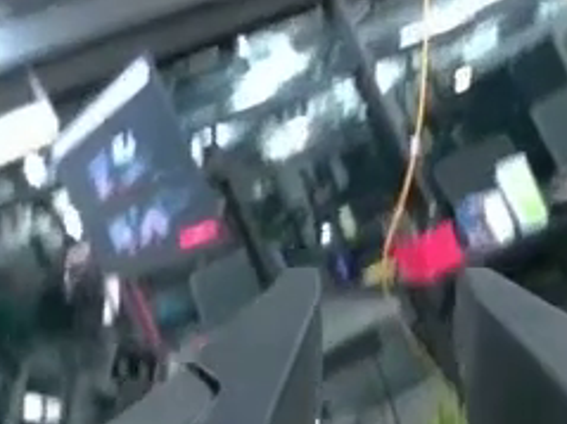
[request] What's the range from the camera to the point at <553, 53>?
Options: 15.8 m | 8.0 m | 4.1 m | 31.0 m
[reply] 4.1 m
[request] What's the range from the camera to the point at <48, 43>?
Options: 3.4 m | 7.3 m
[reply] 3.4 m
[request] What's the range from the camera to the point at <561, 103>?
Options: 3.6 m | 1.8 m
[reply] 3.6 m
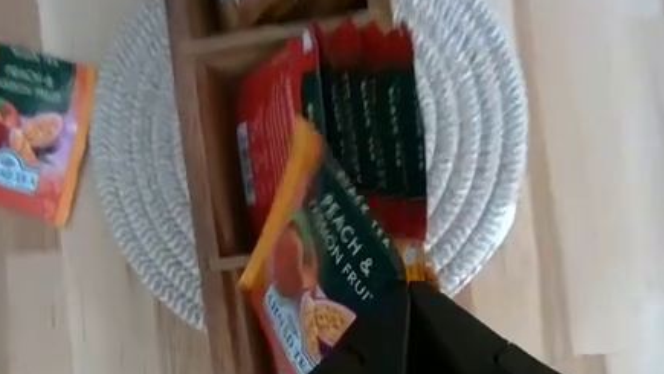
[request] What's the range from the camera to the point at <248, 122>?
Options: 0.1 m | 0.2 m | 0.3 m
[reply] 0.2 m
[request] What's the range from the camera to the point at <585, 80>?
Options: 0.2 m | 1.5 m | 0.4 m | 0.8 m
[reply] 0.2 m
[request] What's the range from the camera to the point at <255, 333>?
Options: 0.4 m | 0.2 m | 0.1 m
[reply] 0.2 m
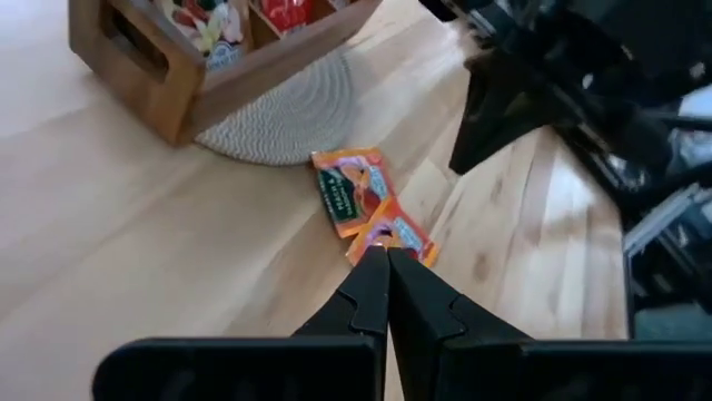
[request] What's the range from the camera to the point at <112, 121> in m? Roughly is fine.
[reply] 0.2 m
[request] What's the range from the camera to the point at <393, 157>?
Options: 0.7 m | 0.2 m | 0.3 m
[reply] 0.3 m
[request] What's the range from the camera to the point at <629, 263>?
Options: 0.3 m | 0.6 m
[reply] 0.6 m
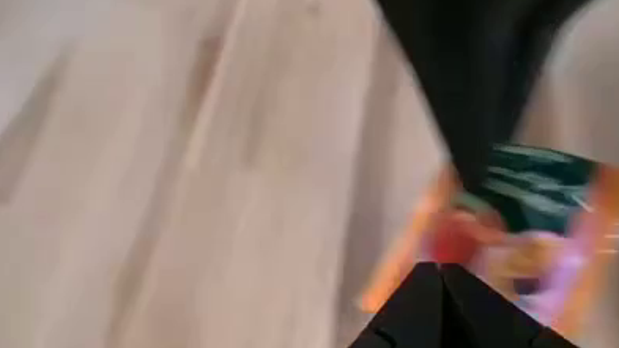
[request] What's the range from the camera to the point at <163, 35>?
Options: 0.6 m | 0.3 m
[reply] 0.3 m
[request] What's the range from the camera to the point at <246, 254> in m? Roughly is fine.
[reply] 0.2 m
[request] What's the range from the camera to the point at <422, 147> in m? Roughly is fine.
[reply] 0.2 m
